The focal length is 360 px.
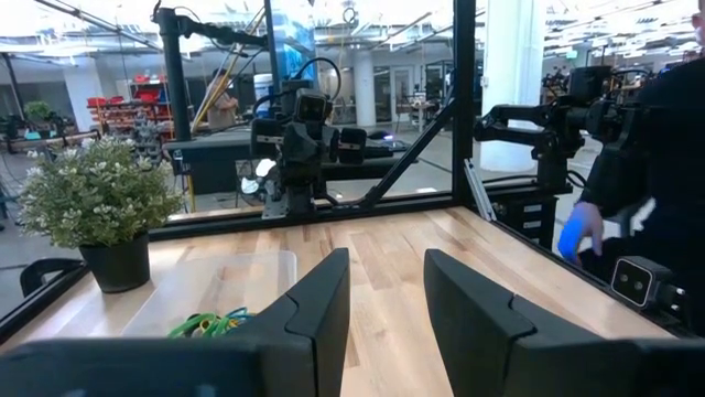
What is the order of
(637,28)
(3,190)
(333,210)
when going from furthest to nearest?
(637,28)
(3,190)
(333,210)

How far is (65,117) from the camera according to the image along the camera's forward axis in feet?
12.009

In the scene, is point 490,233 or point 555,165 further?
point 555,165

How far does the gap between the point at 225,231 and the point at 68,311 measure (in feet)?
0.664

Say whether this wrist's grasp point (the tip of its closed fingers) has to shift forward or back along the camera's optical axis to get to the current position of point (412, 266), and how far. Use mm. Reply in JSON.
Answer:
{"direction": "forward", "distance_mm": 313}

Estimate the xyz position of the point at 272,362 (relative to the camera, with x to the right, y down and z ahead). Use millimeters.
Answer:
(-9, 17, 38)

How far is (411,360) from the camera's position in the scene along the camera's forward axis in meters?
0.295

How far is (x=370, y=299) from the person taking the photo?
36.9cm

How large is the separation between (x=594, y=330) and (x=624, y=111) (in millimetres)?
345

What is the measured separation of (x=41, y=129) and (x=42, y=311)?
4411 millimetres

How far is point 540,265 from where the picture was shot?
0.415 metres

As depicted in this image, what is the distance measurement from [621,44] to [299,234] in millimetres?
4241

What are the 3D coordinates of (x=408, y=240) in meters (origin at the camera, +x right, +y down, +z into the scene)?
(0.071, 0.053, 0.481)

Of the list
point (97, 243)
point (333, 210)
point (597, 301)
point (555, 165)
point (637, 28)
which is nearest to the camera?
point (597, 301)

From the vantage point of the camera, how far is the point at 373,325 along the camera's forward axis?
33.4cm

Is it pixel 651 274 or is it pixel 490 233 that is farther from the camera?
pixel 490 233

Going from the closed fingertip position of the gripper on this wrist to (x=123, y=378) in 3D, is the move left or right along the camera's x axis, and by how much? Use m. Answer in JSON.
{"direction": "left", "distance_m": 0.033}

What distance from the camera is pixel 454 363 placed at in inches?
3.24

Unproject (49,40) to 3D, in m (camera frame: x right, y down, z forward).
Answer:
(-3.029, -1.595, 3.491)

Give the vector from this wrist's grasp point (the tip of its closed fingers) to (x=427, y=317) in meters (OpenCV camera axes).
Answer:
(0.059, 0.091, 0.232)

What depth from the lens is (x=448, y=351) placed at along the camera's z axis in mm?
85

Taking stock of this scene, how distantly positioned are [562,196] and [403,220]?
0.378 m

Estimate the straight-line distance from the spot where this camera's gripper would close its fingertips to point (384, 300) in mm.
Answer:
272

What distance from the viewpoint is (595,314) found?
1.096ft

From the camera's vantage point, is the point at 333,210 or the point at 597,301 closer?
the point at 597,301

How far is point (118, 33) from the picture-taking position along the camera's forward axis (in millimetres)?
3553

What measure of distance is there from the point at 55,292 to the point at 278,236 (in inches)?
10.29
